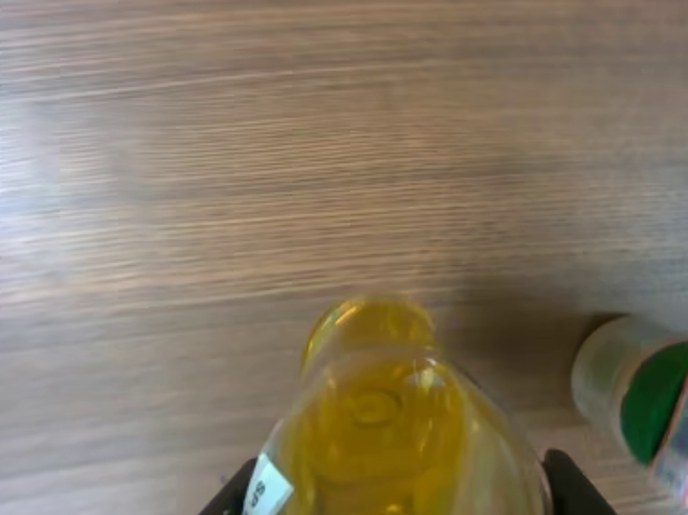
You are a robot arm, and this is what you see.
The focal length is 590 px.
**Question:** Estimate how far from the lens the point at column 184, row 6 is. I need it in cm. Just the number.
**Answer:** 29.6

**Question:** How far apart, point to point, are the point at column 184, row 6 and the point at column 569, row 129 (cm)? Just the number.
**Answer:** 20.3

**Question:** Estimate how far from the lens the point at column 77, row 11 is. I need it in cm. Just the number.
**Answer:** 29.5

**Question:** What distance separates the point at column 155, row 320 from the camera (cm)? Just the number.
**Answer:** 31.1

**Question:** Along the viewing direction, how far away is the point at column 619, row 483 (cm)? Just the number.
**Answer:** 33.1

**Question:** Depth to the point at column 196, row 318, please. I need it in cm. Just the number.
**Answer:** 31.2

